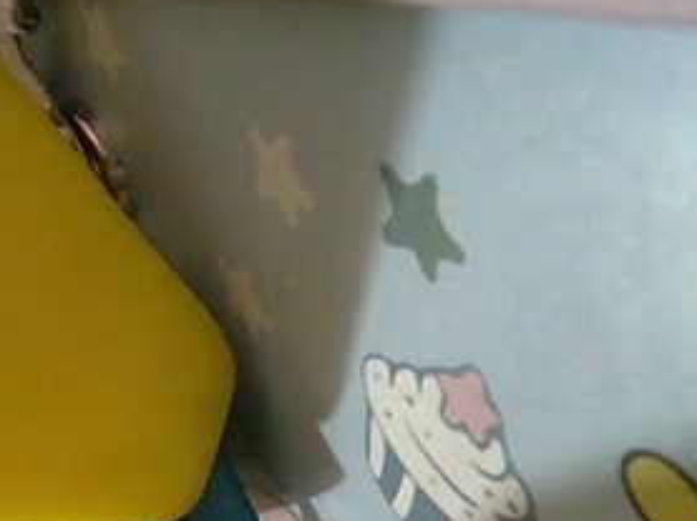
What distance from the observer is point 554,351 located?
0.166 ft

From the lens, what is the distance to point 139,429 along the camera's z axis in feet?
0.22

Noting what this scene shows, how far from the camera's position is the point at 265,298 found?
2.86 inches

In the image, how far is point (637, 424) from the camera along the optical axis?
0.158 feet

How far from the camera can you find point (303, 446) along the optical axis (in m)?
0.08

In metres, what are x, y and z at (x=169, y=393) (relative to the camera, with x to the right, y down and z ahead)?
(-0.013, 0.010, 0.070)

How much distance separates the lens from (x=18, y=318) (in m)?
0.06

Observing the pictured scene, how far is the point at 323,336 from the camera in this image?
6.9 cm

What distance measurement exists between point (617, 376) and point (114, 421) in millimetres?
34

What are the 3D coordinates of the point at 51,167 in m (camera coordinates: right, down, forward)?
(-0.019, -0.006, 0.063)

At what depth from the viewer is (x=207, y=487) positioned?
76mm

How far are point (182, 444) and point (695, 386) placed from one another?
3.9cm

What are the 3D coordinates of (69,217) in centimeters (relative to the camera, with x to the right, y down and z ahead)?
(-1.8, -0.3, 6.4)

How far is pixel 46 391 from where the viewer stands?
6.0 cm
